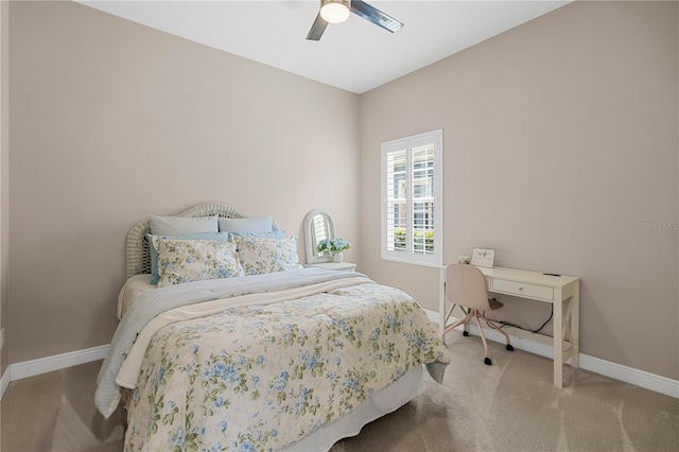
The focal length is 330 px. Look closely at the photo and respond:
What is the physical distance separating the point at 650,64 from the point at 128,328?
3717 mm

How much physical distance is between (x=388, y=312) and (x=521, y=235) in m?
1.74

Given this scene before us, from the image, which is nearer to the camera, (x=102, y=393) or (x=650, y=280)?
(x=102, y=393)

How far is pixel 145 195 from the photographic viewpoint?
3.00 m

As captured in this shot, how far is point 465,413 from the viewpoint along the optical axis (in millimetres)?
2037

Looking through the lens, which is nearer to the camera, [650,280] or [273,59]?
[650,280]

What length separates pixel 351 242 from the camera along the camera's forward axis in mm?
4578

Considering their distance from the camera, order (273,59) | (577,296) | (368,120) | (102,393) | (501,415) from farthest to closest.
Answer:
(368,120), (273,59), (577,296), (501,415), (102,393)

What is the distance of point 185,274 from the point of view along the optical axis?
2.39m

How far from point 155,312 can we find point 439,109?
10.8ft

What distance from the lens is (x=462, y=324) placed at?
10.8 ft

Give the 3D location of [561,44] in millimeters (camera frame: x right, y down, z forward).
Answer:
(1821, -1491, 2711)

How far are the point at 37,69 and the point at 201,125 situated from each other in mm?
1219

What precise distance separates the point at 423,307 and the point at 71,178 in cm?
361

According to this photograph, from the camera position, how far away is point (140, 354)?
1.53 metres

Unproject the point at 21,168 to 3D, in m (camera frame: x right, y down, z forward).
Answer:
(-2.37, -0.43, 2.47)

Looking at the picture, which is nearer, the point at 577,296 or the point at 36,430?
the point at 36,430

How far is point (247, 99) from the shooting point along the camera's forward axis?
3.61 meters

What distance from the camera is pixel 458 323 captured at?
3.02m

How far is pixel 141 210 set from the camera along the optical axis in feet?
9.76

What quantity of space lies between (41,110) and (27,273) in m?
1.24

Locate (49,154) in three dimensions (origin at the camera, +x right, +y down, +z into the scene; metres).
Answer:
(-2.25, -0.55, 2.56)

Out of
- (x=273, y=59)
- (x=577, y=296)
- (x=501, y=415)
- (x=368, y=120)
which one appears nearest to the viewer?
(x=501, y=415)
